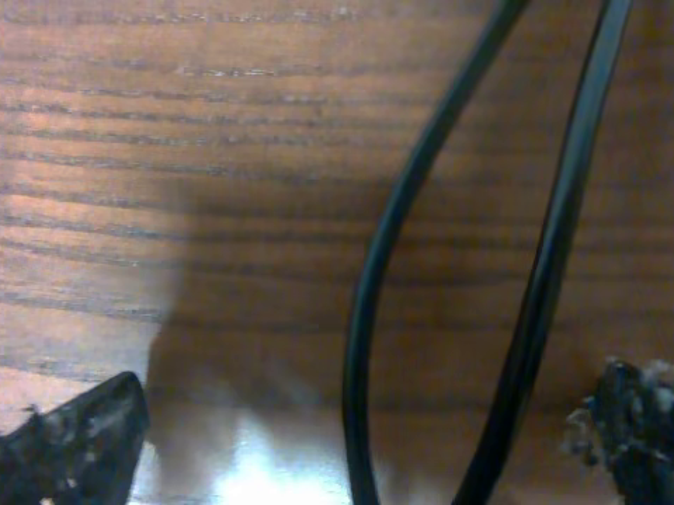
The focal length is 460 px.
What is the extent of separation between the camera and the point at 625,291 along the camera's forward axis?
0.10 metres

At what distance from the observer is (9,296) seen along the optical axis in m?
0.11

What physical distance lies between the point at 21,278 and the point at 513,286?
110mm

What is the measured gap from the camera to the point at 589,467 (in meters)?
0.10

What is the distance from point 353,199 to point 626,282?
63 mm

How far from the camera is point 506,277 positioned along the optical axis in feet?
0.32

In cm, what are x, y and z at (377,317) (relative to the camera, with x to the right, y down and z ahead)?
(0.9, 1.4, 10.0)

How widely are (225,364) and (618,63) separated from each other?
0.359ft

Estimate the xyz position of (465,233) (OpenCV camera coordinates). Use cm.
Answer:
(2.8, -0.4, 9.9)

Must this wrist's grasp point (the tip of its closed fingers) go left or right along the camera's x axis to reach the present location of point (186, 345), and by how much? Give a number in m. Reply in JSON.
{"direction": "left", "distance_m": 0.038}

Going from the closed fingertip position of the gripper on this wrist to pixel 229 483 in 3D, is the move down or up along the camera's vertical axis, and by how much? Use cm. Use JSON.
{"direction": "down", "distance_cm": 1.7}

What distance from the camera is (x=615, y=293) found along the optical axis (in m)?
0.10

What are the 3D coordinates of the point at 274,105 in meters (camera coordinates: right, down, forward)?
(-0.014, -0.033, 0.101)

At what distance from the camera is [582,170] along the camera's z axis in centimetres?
9.7

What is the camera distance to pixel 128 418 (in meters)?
0.09

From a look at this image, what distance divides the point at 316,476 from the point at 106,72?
102 millimetres

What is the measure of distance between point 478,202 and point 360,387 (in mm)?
48

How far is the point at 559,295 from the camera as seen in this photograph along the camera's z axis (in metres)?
0.10

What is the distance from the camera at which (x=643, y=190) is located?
0.10 metres

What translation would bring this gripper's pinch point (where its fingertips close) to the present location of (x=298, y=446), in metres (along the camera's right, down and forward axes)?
(-0.013, 0.009, 0.007)

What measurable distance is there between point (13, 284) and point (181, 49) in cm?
6.5

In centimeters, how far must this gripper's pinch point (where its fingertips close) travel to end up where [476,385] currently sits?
2.7
